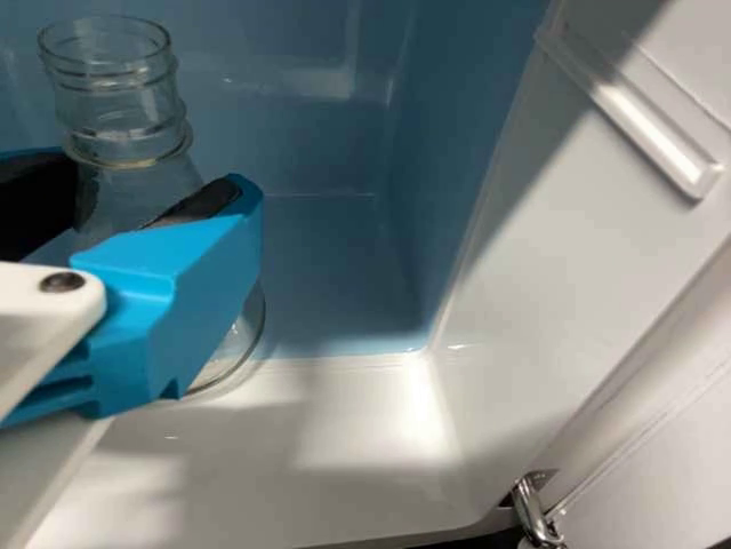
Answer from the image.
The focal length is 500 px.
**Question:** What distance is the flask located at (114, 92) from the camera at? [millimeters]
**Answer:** about 139mm

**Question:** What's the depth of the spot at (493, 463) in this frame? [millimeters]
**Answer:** about 182mm

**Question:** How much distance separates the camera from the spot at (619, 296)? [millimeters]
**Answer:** about 115mm

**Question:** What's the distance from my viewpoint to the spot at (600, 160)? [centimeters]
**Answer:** about 12.1cm

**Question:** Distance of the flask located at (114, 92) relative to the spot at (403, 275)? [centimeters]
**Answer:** about 18.3cm

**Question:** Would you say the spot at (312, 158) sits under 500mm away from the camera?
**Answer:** yes

